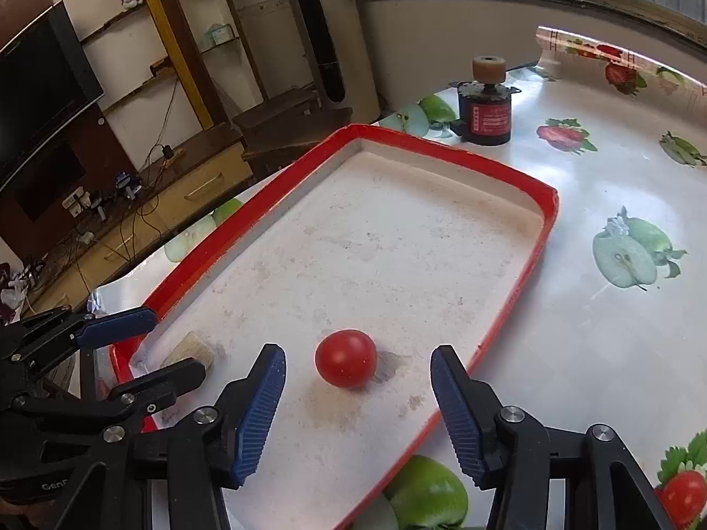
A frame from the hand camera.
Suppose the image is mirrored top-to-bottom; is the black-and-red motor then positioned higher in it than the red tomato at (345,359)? no
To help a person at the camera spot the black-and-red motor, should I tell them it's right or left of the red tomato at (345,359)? right
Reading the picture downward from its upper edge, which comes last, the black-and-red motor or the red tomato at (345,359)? the red tomato
